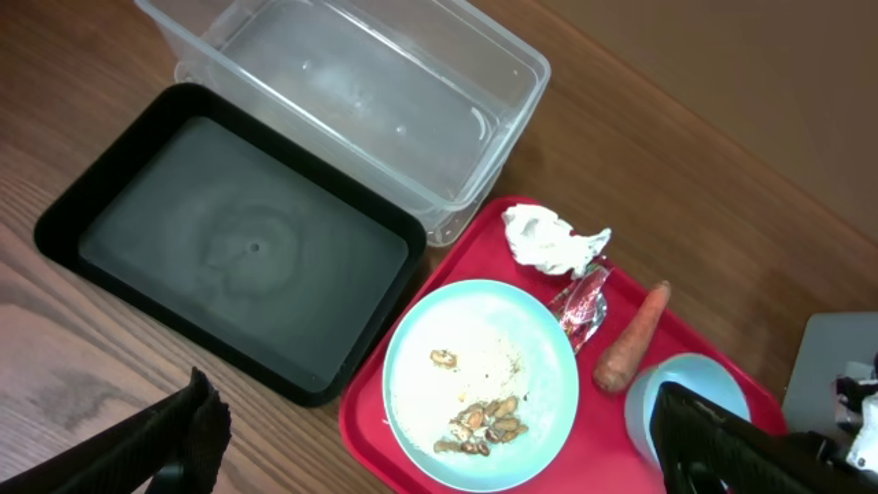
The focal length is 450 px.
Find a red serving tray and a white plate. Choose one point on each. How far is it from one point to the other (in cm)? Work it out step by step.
Red serving tray: at (369, 428), depth ≈ 38.9 cm
White plate: at (479, 384), depth ≈ 40.9 cm
Offset in the image plane ≈ 10.3 cm
Depth offset = 40.9 − 38.9 = 2.0 cm
Total distance = √(offset in the image plane² + depth offset²) = √(10.3² + 2.0²) = 10.5 cm
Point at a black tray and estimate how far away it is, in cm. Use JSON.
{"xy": [235, 247], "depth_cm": 40.5}
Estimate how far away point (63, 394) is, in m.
0.347
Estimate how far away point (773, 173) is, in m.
0.582
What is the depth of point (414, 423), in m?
0.392
